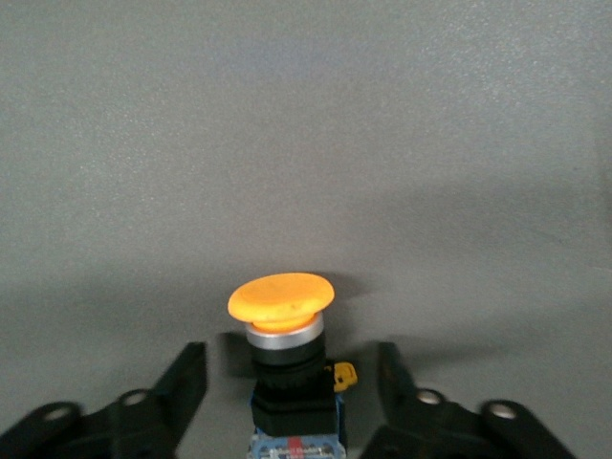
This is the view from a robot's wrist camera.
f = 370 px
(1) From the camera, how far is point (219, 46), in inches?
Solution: around 5.8 in
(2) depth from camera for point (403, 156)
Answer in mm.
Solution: around 149 mm
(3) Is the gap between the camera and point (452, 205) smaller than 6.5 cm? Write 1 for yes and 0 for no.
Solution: 0
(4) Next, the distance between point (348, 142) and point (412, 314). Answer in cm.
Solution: around 7.7 cm
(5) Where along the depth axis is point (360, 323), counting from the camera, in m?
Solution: around 0.160 m
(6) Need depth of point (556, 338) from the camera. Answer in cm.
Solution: around 15.6 cm
